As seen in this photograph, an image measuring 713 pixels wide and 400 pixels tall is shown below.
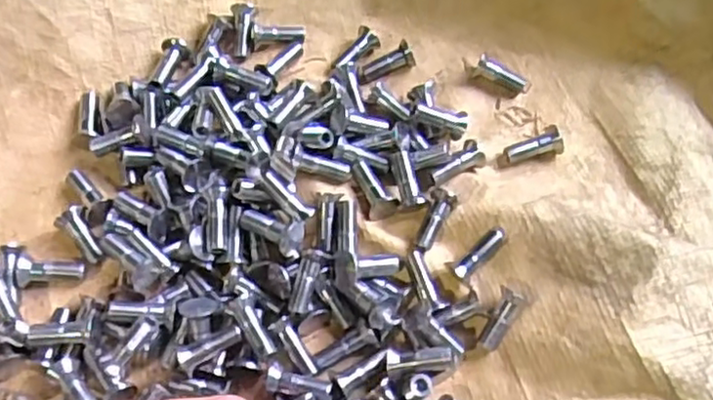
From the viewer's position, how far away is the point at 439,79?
0.464m

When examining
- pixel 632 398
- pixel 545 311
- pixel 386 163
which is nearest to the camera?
pixel 632 398

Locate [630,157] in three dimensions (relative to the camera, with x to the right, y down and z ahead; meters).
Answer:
(0.171, -0.027, 0.430)

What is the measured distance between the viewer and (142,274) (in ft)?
1.278

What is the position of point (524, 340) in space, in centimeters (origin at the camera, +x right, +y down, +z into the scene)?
(9.0, 7.6, 37.0)

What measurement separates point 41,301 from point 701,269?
36.4 centimetres

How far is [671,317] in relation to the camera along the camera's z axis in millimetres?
348

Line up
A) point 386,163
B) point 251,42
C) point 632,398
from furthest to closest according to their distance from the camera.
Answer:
point 251,42 → point 386,163 → point 632,398

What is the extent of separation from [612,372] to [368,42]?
10.19 inches

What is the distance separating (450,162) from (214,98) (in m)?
0.149

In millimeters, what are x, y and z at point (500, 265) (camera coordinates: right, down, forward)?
(82, 38, 392)

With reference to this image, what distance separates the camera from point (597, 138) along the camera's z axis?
444 millimetres

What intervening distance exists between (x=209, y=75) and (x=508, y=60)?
200 mm

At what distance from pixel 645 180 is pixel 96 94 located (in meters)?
0.350

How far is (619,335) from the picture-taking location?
346 millimetres

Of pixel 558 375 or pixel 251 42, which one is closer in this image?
pixel 558 375

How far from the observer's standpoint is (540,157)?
1.444ft

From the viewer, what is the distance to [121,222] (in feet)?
1.312

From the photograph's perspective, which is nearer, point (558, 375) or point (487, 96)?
point (558, 375)

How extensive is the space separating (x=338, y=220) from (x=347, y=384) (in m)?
0.092

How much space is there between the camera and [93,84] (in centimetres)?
44.7

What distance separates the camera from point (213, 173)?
16.33 inches

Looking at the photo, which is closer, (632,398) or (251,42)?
(632,398)
